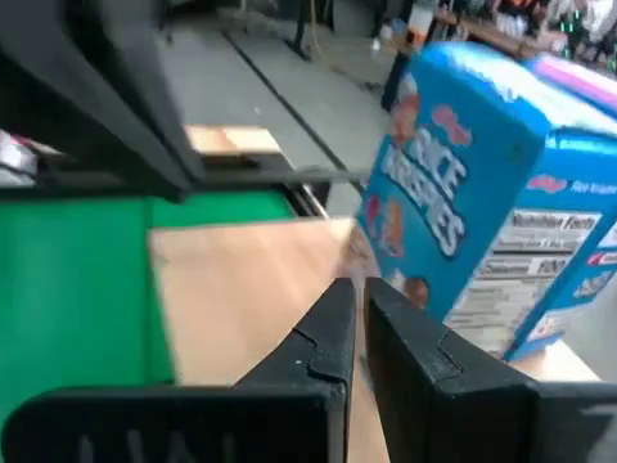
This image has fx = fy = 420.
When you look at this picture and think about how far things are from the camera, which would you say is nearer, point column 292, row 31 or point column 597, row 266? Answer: point column 597, row 266
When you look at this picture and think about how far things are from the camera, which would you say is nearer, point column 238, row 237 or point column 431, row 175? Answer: point column 431, row 175
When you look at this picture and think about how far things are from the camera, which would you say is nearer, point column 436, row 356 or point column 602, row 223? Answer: point column 436, row 356
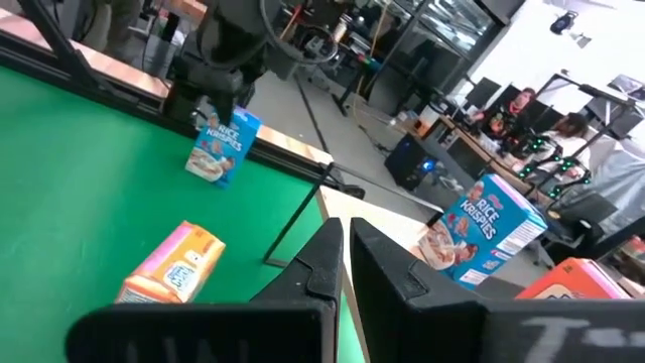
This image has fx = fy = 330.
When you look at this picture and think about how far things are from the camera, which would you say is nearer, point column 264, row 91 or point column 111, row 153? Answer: point column 111, row 153
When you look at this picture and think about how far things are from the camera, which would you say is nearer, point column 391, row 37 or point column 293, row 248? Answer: point column 293, row 248
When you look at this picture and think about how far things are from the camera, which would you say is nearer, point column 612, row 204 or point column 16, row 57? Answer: point column 16, row 57
